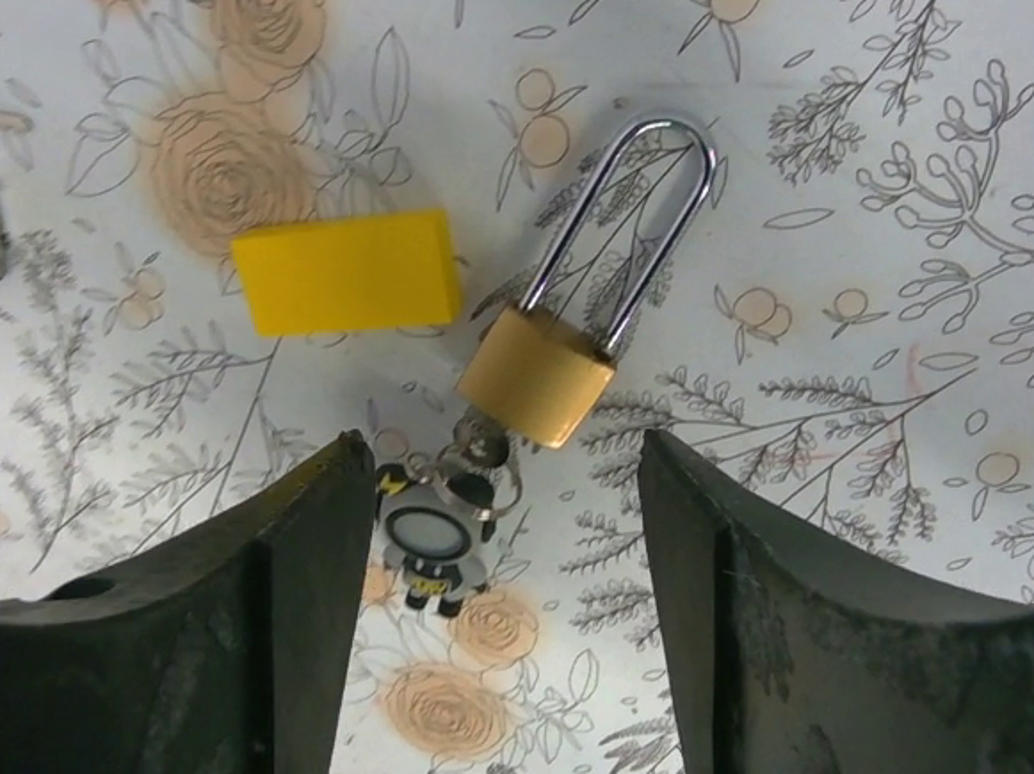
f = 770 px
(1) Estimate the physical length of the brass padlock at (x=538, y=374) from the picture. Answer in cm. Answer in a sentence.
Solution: It's about 7.7 centimeters long.
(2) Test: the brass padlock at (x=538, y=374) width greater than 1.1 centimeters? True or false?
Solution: true
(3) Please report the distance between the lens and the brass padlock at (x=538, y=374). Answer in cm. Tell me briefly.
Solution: Depth: 17.1 centimeters.
